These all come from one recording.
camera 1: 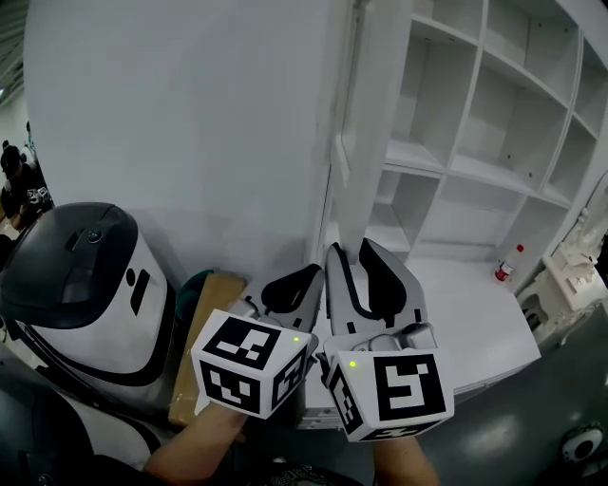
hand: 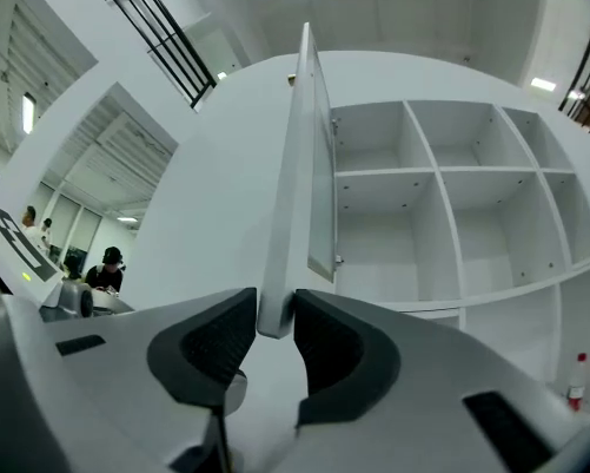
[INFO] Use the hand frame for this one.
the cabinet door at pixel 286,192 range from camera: 12 cm
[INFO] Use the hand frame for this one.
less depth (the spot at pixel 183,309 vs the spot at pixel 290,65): the spot at pixel 183,309
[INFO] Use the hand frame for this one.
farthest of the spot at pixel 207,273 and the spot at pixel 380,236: the spot at pixel 207,273
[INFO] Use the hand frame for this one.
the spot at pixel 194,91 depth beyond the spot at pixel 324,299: 141 cm
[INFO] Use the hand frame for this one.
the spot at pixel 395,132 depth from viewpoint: 59 cm
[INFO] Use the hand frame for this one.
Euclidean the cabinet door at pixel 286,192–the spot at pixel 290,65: 205 cm
